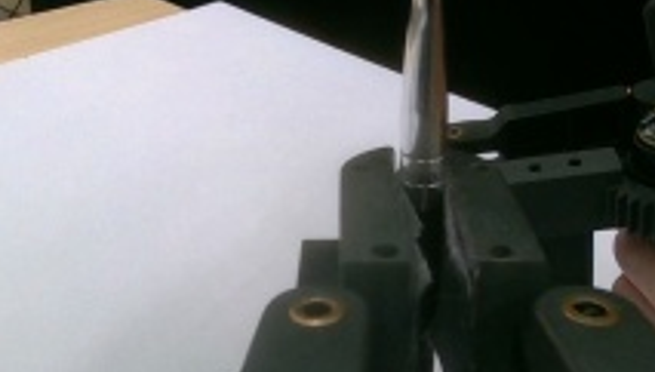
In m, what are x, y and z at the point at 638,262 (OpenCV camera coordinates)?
(0.087, 0.021, 0.183)

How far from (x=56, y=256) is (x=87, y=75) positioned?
7.30 inches

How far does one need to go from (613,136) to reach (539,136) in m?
0.021

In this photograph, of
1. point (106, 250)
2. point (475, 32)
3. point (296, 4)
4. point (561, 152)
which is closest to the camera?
point (561, 152)

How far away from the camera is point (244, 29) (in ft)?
1.849

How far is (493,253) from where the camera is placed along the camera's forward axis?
7.7 cm

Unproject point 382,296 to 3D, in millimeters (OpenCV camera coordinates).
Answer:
(7, 13, 78)

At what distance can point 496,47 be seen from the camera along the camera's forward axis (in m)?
0.996

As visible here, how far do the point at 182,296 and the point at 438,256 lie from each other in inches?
8.74

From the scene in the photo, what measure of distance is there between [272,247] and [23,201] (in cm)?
12.4

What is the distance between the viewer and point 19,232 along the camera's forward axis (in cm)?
31.3

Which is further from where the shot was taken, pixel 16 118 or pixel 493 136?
pixel 16 118

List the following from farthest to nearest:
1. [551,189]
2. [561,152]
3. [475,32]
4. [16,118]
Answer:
[475,32] > [16,118] > [561,152] > [551,189]

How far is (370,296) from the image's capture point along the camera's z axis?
78 millimetres

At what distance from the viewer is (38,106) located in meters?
0.408

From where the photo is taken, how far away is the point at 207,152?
1.298 ft

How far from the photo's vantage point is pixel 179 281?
0.303m

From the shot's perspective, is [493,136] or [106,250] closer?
[493,136]

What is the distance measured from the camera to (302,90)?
483 mm

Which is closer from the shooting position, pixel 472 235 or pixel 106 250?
pixel 472 235

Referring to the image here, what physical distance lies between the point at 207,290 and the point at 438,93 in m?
0.230

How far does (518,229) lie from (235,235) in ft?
0.874

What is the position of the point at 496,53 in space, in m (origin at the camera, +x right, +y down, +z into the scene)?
(0.258, -0.202, 1.003)
